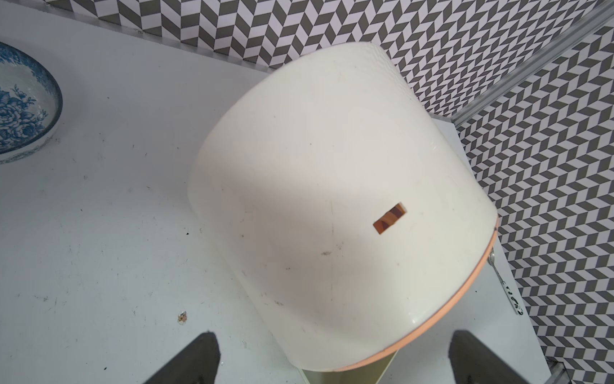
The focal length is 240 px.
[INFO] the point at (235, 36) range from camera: 0.435 m
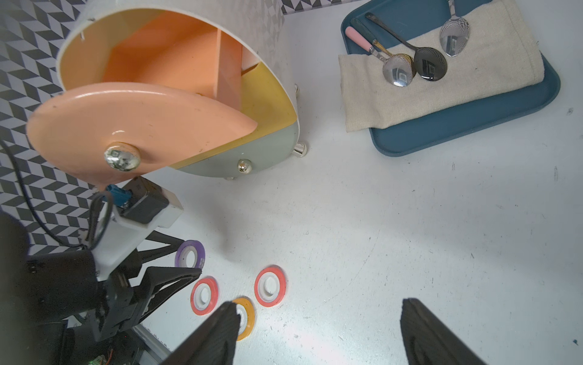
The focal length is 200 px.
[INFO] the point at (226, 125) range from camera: 0.160 m
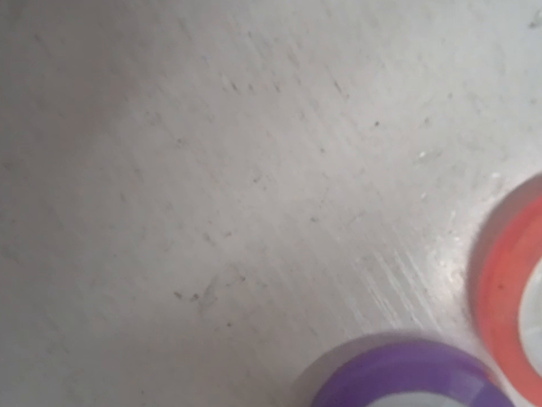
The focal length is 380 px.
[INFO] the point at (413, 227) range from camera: 0.081 m
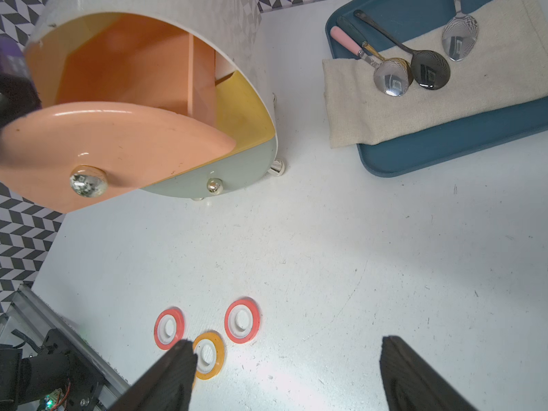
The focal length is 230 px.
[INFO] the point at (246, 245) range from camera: 0.335 m
